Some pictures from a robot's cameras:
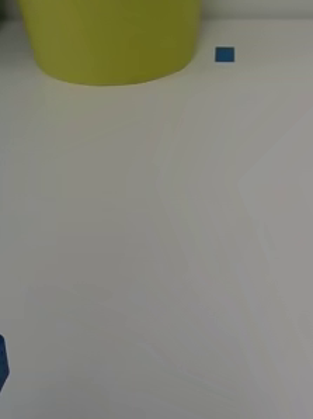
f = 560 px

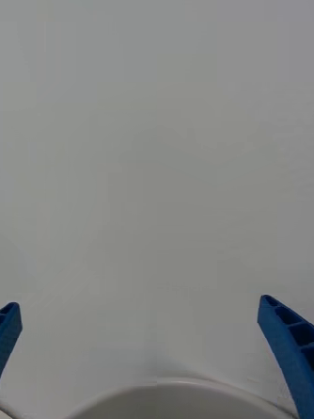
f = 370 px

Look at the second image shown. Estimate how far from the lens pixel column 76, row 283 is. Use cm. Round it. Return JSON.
{"result_cm": 29}
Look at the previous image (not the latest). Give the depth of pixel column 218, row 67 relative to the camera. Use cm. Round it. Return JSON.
{"result_cm": 51}
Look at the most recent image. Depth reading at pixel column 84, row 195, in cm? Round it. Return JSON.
{"result_cm": 25}
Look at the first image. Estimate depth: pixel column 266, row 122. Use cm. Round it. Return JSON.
{"result_cm": 42}
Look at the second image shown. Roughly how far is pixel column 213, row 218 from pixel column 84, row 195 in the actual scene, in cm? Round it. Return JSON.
{"result_cm": 9}
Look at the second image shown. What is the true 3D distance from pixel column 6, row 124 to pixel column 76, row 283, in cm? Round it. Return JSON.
{"result_cm": 13}
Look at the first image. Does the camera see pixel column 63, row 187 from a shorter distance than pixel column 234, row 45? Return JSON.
{"result": true}
